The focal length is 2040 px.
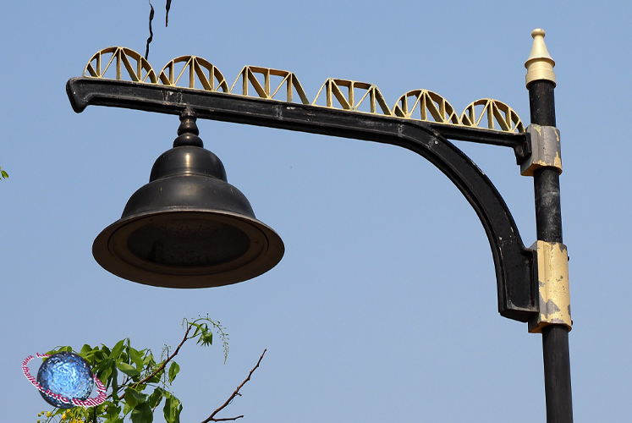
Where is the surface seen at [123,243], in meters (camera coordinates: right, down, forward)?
(-1.01, 0.17, 10.70)

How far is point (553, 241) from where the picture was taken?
35.9 feet

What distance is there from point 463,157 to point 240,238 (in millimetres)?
1300

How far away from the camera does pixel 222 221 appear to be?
33.1 feet

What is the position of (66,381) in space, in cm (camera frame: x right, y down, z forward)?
(-112, 76, 916)

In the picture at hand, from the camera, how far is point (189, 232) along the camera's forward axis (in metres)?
11.3

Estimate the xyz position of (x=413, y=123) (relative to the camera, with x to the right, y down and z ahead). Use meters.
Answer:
(0.53, -0.48, 11.20)

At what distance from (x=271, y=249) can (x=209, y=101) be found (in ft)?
2.80

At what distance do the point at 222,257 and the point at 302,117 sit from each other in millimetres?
949

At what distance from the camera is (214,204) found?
9.95 m

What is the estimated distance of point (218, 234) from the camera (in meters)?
11.3

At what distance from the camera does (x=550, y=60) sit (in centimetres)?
1176

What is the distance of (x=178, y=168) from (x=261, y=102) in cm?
71

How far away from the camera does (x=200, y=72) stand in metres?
10.7

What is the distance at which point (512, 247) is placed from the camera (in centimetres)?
1096

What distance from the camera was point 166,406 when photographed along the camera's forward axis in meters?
11.3

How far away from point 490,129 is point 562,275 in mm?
1090

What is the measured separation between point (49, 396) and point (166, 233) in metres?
2.22
